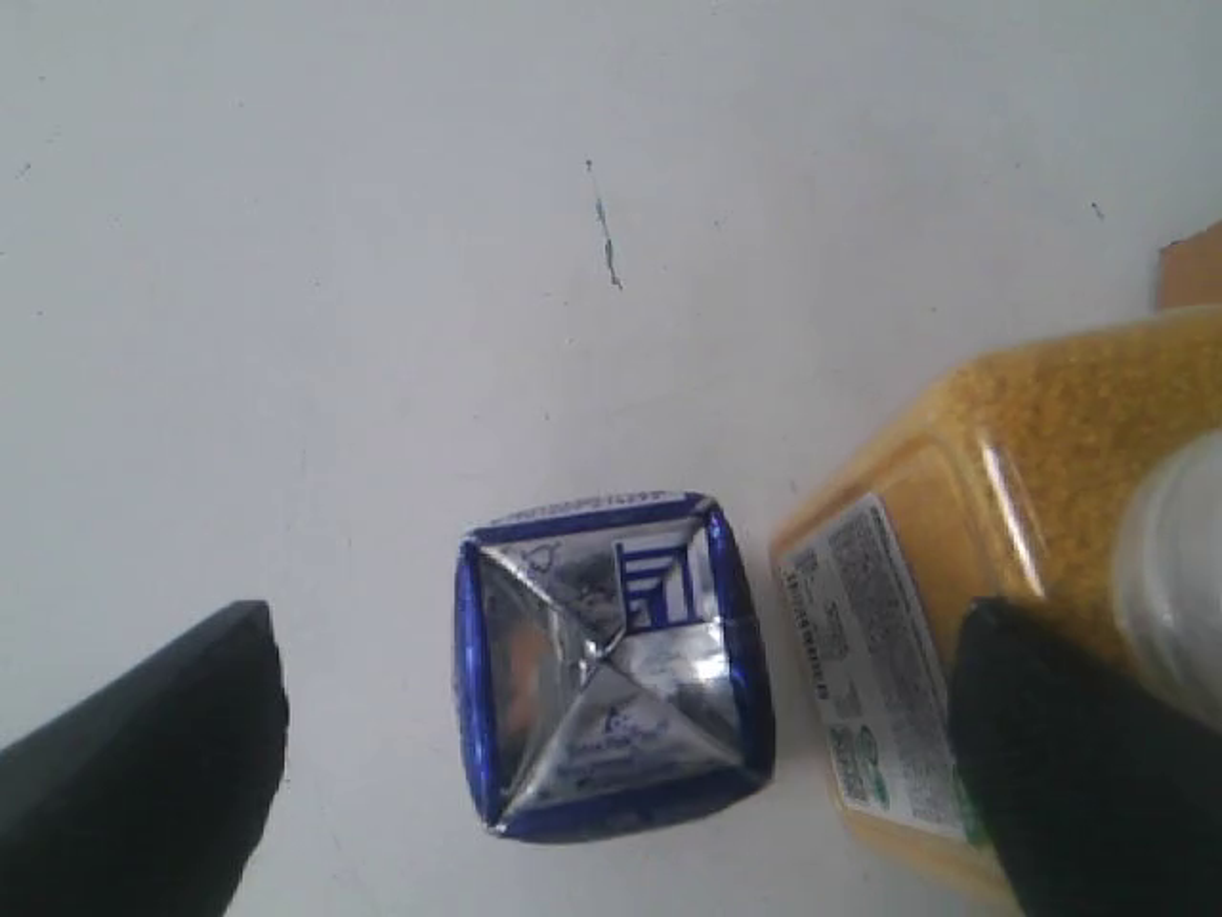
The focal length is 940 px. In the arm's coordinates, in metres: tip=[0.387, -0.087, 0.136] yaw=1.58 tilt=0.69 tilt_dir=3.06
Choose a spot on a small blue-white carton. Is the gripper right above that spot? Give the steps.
Small blue-white carton: pixel (611, 660)
Spot straight below the gripper: (606, 679)
Offset right in the picture: about 0.001 m
Offset up in the picture: about 0.003 m
Picture right, in the arm's axes = (cos(yaw), sin(yaw)) = (cos(1.58), sin(1.58)) = (-0.009, 1.000)
Picture up, in the arm's axes = (-sin(yaw), cos(yaw)) = (-1.000, -0.009)
Move = offset right * picture right + offset up * picture up = 0.001 * (-0.009, 1.000) + 0.003 * (-1.000, -0.009) = (-0.003, 0.001) m
Goal = tip + move = (0.387, -0.087) + (-0.003, 0.001) = (0.384, -0.086) m
Length of the move = sqrt((-0.003)^2 + 0.001^2) = 0.003 m
Lined up (within 0.02 m)? 0.003 < 0.02, so yes
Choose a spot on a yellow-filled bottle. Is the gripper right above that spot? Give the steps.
Yellow-filled bottle: pixel (955, 575)
Spot straight below the gripper: (606, 679)
Offset right in the picture: about 0.045 m
Offset up in the picture: about 0.013 m
Picture right, in the arm's axes = (cos(yaw), sin(yaw)) = (cos(1.58), sin(1.58)) = (-0.009, 1.000)
Picture up, in the arm's axes = (-sin(yaw), cos(yaw)) = (-1.000, -0.009)
Move = offset right * picture right + offset up * picture up = 0.045 * (-0.009, 1.000) + 0.013 * (-1.000, -0.009) = (-0.013, 0.045) m
Goal = tip + move = (0.387, -0.087) + (-0.013, 0.045) = (0.374, -0.042) m
Length of the move = sqrt((-0.013)^2 + 0.045^2) = 0.047 m
Lined up (within 0.02 m)? 0.047 >= 0.02, so no
